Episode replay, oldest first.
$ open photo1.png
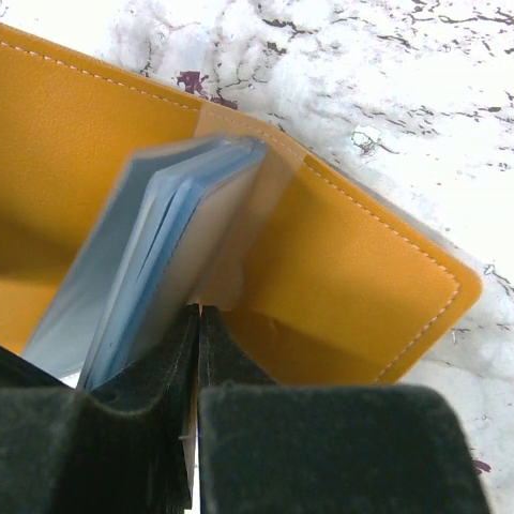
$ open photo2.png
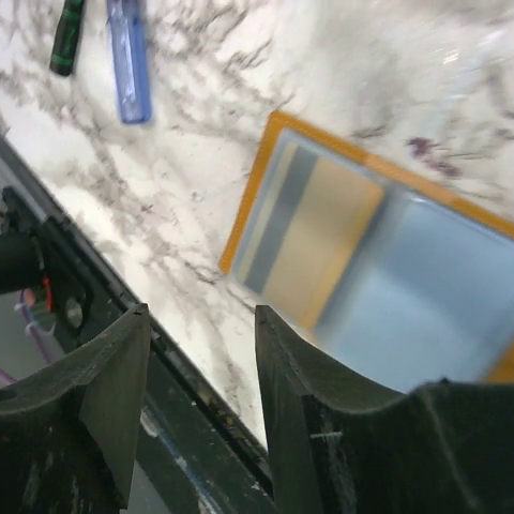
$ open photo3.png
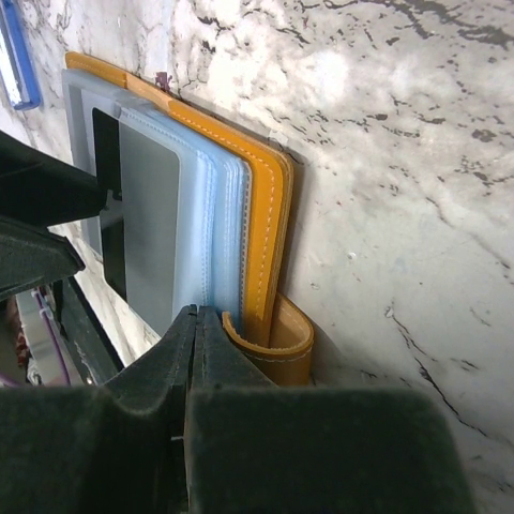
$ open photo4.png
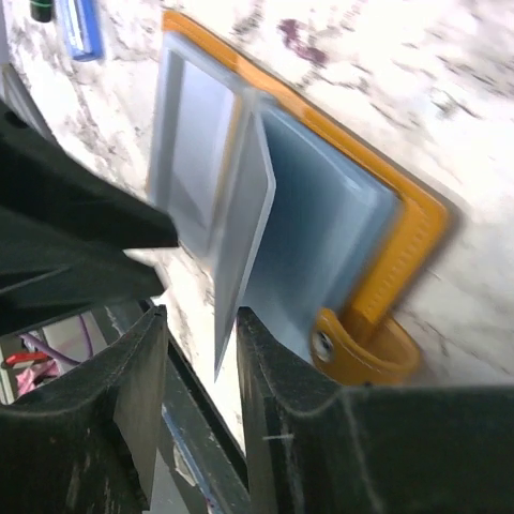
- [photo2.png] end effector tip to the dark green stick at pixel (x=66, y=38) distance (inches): 11
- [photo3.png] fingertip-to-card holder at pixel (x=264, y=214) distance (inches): 2
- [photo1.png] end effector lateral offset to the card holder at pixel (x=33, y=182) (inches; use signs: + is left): 2
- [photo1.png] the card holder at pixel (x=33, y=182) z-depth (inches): 5
